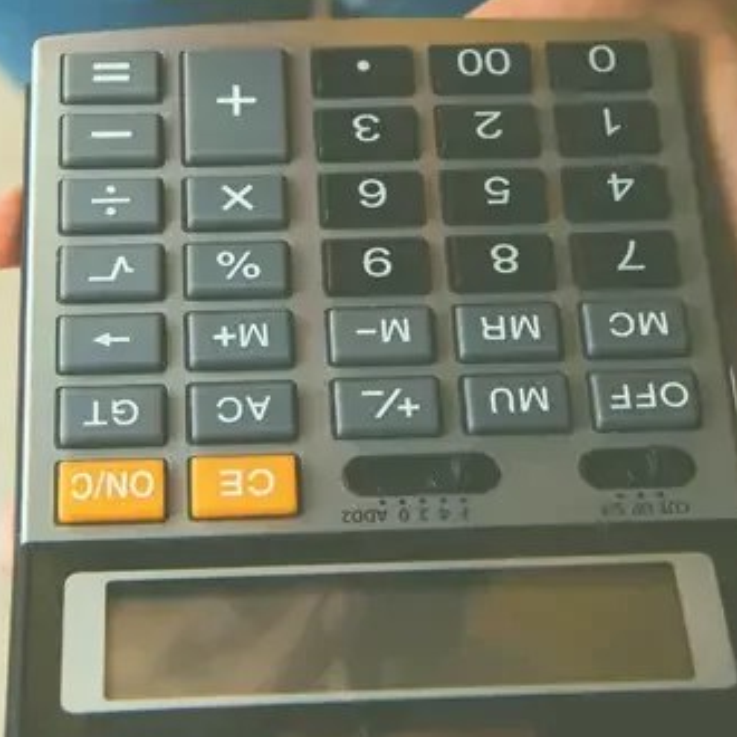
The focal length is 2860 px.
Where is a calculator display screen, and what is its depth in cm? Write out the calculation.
Location: (394, 630)
Opposite edges: (108, 639), (684, 621)
Span in the image = sqrt((684 - 108)**2 + (639 - 621)**2) = 576 px
Real span ~ 11.3 cm
Distance from the camera = focal length * real span / span in the image = 2860 * 11.3 / 576 = 56.1 cm
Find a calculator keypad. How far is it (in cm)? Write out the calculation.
Location: (367, 284)
Opposite edges: (32, 271), (709, 298)
Span in the image = sqrt((709 - 32)**2 + (298 - 271)**2) = 678 px
Real span ~ 14.2 cm
Distance from the camera = focal length * real span / span in the image = 2860 * 14.2 / 678 = 59.9 cm
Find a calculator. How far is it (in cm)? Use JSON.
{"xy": [385, 450], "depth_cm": 58.2}
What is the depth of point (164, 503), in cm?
57.7
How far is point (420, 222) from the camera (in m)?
0.61
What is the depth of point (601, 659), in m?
0.56
